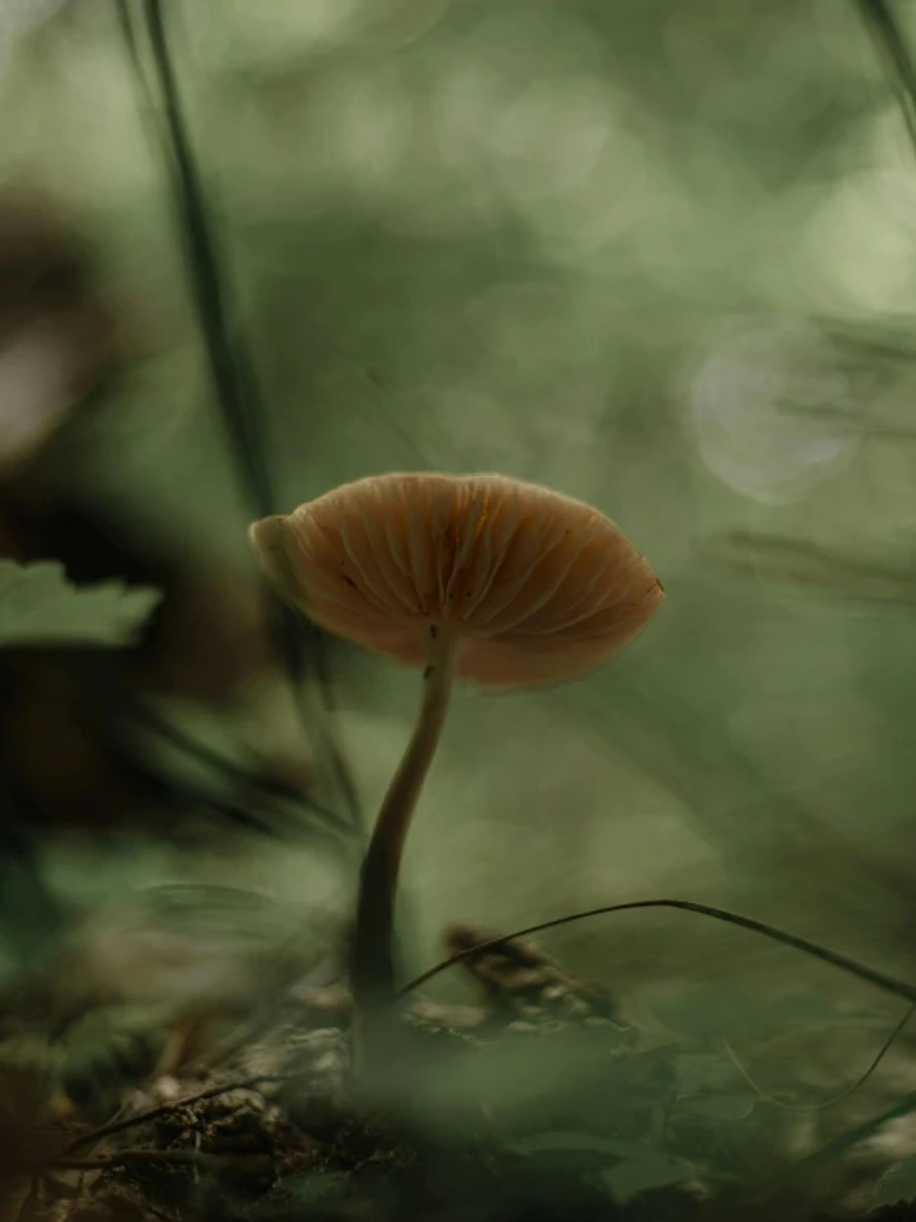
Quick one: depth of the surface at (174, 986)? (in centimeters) 13.6 centimeters.
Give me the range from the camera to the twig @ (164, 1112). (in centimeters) 11.8 centimeters.
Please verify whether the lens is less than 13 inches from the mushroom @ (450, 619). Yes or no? Yes.
